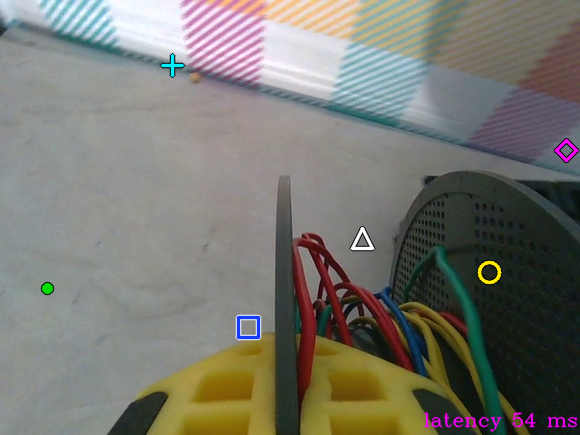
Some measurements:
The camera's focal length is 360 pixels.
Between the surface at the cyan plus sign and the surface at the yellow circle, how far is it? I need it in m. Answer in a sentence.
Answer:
The surface at the cyan plus sign lies at a distance from the surface at the yellow circle of about 0.426 metres.
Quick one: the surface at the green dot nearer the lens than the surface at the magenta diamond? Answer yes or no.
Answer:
Yes.
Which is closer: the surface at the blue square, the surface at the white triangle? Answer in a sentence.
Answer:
Of the surface at the blue square and the surface at the white triangle, nearest the camera position is the surface at the blue square.
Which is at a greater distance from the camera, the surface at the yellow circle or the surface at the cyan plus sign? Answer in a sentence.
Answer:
Given the surface at the yellow circle and the surface at the cyan plus sign, the farther one from the lens is the surface at the cyan plus sign.
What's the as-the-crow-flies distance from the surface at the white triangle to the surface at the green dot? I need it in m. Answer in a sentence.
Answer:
A straight line from the surface at the white triangle to the surface at the green dot would be 0.283 metres long.
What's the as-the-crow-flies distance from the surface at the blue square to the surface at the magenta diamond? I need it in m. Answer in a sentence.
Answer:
distance from the surface at the blue square to the surface at the magenta diamond is roughly 0.413 metres
